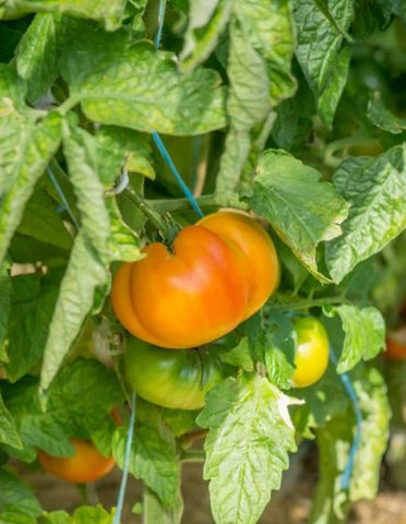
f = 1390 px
The distance from the yellow-green tomato at pixel (171, 373) to the spot at pixel (246, 43) is 0.269 m.
The green leaf at pixel (132, 88) sits 0.763 m from the camera.
Seen from the camera, the yellow-green tomato at pixel (171, 373) lies at a depth of 0.911 m.
Of the pair the large ripe tomato at pixel (196, 282) and the spot at pixel (222, 7), the one farther out is the large ripe tomato at pixel (196, 282).
Measured from the camera, the spot at pixel (14, 27) sits behind the spot at pixel (246, 43) by 0.161 m.
Along the camera's viewing axis, the spot at pixel (368, 336) is 1.013 m out.
The Euclidean distance from the large ripe tomato at pixel (196, 282) to the green leaf at pixel (132, 88) measures 0.132 m.
